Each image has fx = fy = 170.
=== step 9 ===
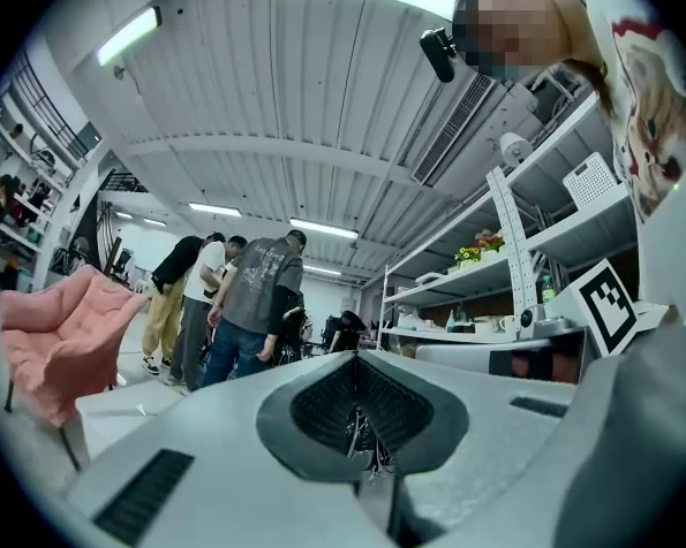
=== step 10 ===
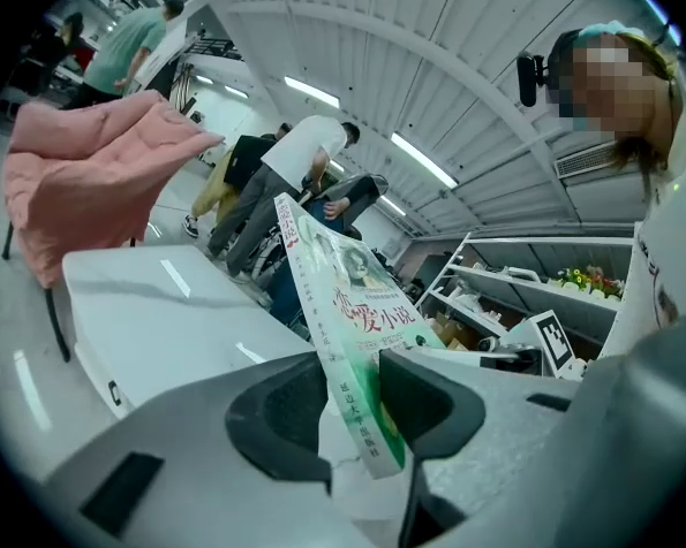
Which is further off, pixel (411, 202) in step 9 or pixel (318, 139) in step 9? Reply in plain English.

Probably pixel (411, 202) in step 9.

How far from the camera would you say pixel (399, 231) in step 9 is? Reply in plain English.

The depth is 11.3 feet.

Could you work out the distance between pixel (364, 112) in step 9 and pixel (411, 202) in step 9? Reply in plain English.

~5.0 feet

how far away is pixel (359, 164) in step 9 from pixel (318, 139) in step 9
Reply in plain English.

About 1.9 feet.

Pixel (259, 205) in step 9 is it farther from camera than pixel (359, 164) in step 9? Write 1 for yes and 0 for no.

1

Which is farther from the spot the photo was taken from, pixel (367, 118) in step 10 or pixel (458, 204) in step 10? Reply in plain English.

It would be pixel (458, 204) in step 10.

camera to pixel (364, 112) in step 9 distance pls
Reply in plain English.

Around 4.5 feet.

